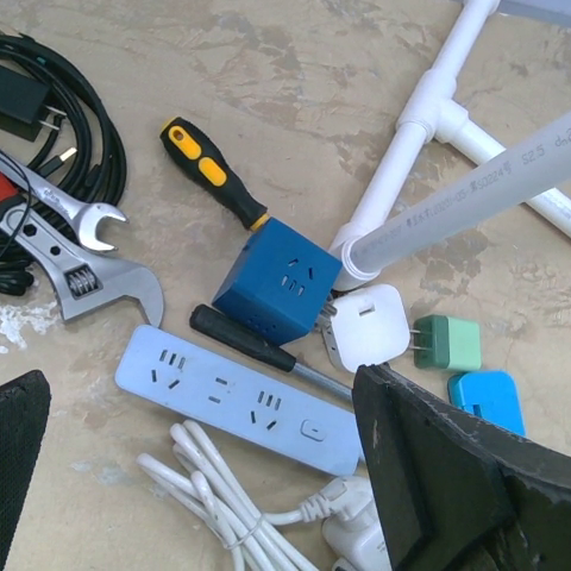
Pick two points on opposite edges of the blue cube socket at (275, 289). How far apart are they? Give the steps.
Actual size ~ 7.2 cm
Edges: (252, 329), (307, 239)
Apparent size = sqrt((307 - 252)**2 + (329 - 239)**2) = 105 px
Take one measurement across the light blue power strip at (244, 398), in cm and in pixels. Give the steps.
Actual size ~ 4.2 cm
Edges: (230, 433), (256, 372)
Apparent size = sqrt((256 - 230)**2 + (433 - 372)**2) = 66 px
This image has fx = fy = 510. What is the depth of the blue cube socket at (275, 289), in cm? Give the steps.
Distance from the camera = focal length * actual size / apparent size = 510 * 7.2 / 105 = 35.0 cm
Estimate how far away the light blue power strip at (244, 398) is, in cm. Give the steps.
Distance from the camera = focal length * actual size / apparent size = 510 * 4.2 / 66 = 32.5 cm
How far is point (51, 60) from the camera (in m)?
0.353
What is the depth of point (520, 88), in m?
0.524
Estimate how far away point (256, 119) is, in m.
0.422
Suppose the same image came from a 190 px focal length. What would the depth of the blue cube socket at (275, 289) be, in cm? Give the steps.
Distance from the camera = focal length * actual size / apparent size = 190 * 7.2 / 105 = 13.0 cm
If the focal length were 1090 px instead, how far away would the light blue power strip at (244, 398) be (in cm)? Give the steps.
Distance from the camera = focal length * actual size / apparent size = 1090 * 4.2 / 66 = 69.4 cm
